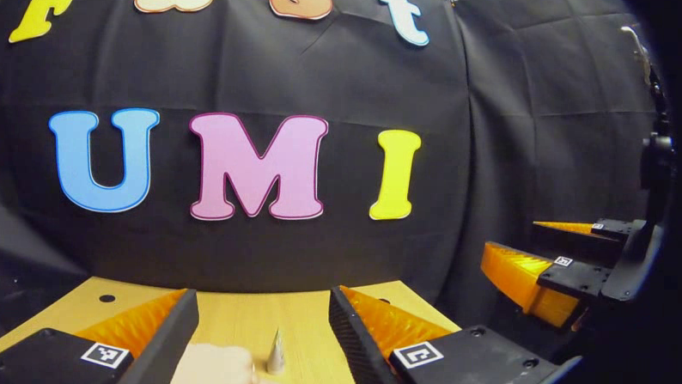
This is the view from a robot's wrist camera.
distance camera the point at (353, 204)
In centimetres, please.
roughly 85.6 centimetres
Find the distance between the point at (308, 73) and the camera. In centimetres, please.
roughly 75.7 centimetres
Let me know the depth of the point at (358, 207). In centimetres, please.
roughly 86.3 centimetres
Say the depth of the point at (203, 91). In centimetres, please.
roughly 64.8 centimetres
